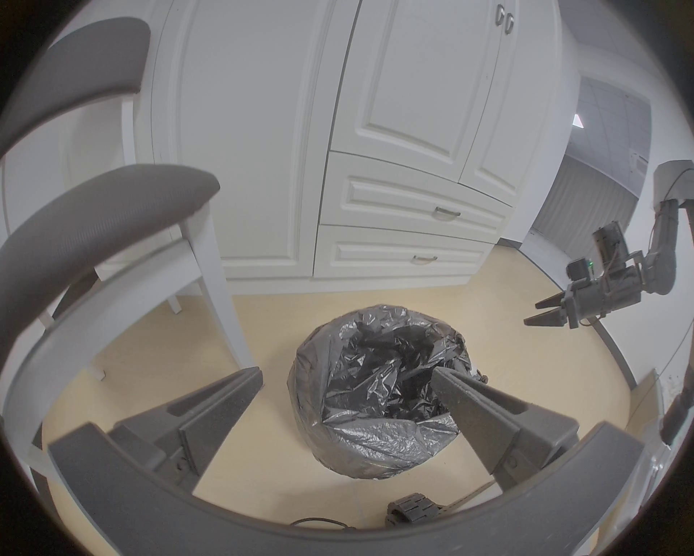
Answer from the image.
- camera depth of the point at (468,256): 72.7 cm
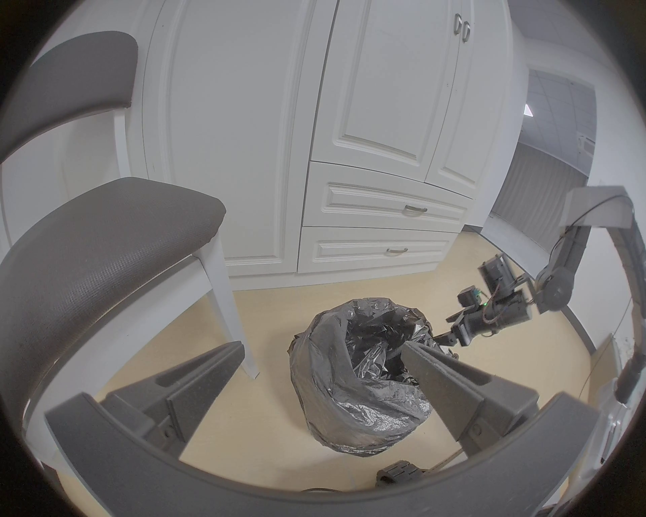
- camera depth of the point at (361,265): 67.8 cm
